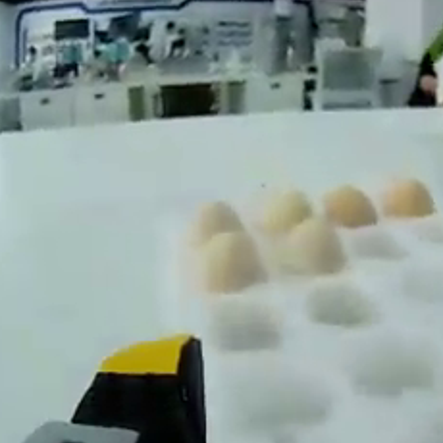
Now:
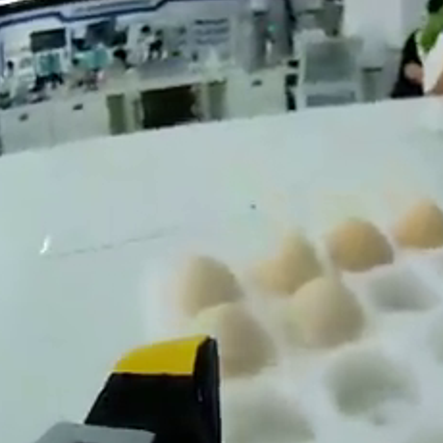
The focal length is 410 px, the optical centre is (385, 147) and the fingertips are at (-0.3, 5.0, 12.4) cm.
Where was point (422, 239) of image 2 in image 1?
[407, 209]
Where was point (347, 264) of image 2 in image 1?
[338, 222]
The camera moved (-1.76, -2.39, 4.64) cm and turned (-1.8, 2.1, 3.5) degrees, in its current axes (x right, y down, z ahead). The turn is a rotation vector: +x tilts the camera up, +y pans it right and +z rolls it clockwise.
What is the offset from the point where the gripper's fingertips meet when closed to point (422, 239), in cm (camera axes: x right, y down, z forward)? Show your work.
Match in image 1: (407, 209)
Lens distortion: small
With the camera's turn undone = (407, 209) rotated by (1.8, -2.1, -3.5) degrees = (395, 195)
Parallax in y = 195 − 239 = -44 px
Pixels from centre = 195 − 147 = 48 px
Depth = (focal length × move down − pixels from centre × move ahead) / parallax = (410 × (-2.39) − 48 × 4.64) / (-44) = (-979.9 − 222.72) / (-44) = -1202.62 / (-44) = 27.3 cm
Right of the camera ≈ 2.5 cm
Down from the camera ≈ 6.3 cm
Offset = (right, down, depth) − fingertips = (2.5, 6.3, 27.3) − (-0.3, 5.0, 12.4) = (2.8, 1.3, 14.9) cm
Would the fingertips close on that exact spot? no
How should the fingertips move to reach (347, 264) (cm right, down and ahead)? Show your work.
Match in image 1: (338, 222)
Lens distortion: small
With the camera's turn undone = (338, 222) rotated by (1.8, -2.1, -3.5) degrees = (327, 212)
Parallax in y = 212 − 264 = -52 px
Pixels from centre = 212 − 147 = 65 px
Depth = (focal length × move down − pixels from centre × move ahead) / parallax = (410 × (-2.39) − 65 × 4.64) / (-52) = (-979.9 − 301.6) / (-52) = -1281.5 / (-52) = 24.6 cm
Right of the camera ≈ -2.3 cm
Down from the camera ≈ 7.3 cm
Offset = (right, down, depth) − fingertips = (-2.3, 7.3, 24.6) − (-0.3, 5.0, 12.4) = (-2.0, 2.3, 12.2) cm
Would the fingertips close on that exact spot? no
